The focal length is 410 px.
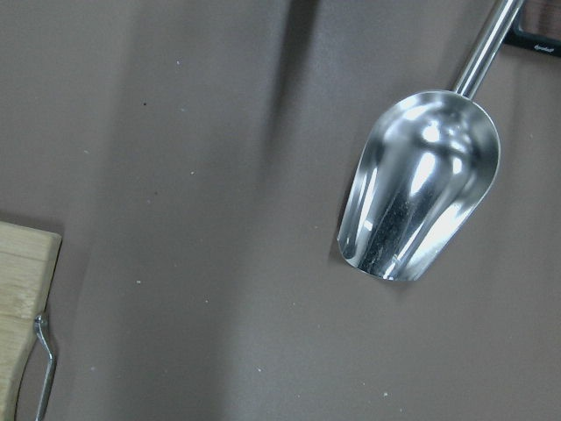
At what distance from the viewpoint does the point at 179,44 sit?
333 millimetres

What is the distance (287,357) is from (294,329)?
0.023 metres

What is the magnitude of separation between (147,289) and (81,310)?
5.3 cm

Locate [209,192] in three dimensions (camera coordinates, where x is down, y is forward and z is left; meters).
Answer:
(-0.013, 0.327, 0.058)

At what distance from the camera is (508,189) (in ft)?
1.112

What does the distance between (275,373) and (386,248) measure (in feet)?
0.430

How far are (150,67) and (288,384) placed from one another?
0.279 meters

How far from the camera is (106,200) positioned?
1.059 ft

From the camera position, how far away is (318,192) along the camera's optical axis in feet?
1.086

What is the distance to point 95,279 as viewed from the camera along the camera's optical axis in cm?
31.9

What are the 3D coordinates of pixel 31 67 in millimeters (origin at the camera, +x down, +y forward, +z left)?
(-114, 326, 202)

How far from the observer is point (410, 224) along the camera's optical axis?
1.004 ft

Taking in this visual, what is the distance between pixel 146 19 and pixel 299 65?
13.1 centimetres

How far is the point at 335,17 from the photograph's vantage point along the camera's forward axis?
1.118 ft

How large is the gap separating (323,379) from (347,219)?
0.129 m

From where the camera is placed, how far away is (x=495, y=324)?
332mm

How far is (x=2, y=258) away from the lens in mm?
301

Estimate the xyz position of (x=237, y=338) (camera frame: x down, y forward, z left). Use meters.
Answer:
(0.102, 0.321, 0.035)
